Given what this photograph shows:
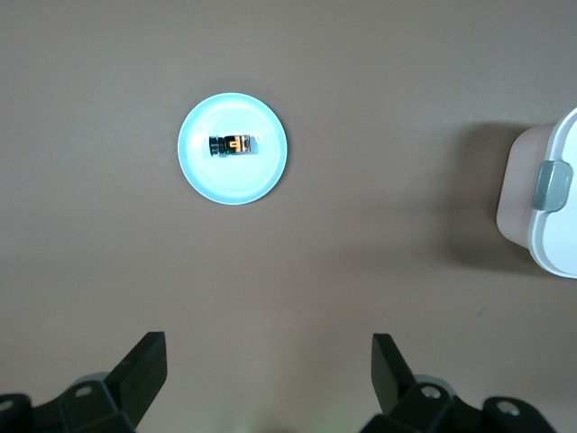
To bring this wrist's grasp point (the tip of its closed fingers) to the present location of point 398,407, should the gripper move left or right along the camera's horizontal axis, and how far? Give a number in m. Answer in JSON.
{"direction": "right", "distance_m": 0.041}

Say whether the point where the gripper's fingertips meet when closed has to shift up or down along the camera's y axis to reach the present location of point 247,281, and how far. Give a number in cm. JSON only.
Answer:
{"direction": "down", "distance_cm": 5.0}

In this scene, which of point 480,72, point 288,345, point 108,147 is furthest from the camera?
point 288,345

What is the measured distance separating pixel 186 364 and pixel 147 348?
0.61 metres

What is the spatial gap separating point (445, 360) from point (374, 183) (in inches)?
14.30

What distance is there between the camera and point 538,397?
662 millimetres

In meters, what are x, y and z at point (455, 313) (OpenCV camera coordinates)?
(0.303, 0.171, 0.639)

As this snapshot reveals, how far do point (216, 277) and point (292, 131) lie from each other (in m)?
0.29

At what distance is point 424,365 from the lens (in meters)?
0.66

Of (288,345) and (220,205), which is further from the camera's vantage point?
(288,345)

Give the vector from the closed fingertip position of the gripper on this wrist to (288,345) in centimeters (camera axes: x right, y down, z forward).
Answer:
(0.6, 17.3, 49.5)

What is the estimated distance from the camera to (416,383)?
0.11 m

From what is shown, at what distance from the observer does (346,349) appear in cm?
65.7

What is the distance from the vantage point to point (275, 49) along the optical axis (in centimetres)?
57.3

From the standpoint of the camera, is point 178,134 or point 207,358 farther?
point 207,358

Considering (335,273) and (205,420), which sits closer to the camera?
(335,273)

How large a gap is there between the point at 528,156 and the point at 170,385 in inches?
29.17

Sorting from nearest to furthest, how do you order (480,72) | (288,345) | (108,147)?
(480,72) → (108,147) → (288,345)

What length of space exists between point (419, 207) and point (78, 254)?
2.047 ft

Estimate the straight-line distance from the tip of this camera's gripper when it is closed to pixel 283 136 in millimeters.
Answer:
465

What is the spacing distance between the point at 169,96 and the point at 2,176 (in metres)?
0.34

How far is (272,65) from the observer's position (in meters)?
0.58

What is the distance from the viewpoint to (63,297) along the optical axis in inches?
25.82

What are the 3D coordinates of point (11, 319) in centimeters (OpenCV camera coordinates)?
(-53.8, 19.1, 66.6)

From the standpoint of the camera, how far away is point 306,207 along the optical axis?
24.22 inches

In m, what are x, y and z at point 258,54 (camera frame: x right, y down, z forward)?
(-0.055, -0.274, 0.575)

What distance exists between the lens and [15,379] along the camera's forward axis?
2.254ft
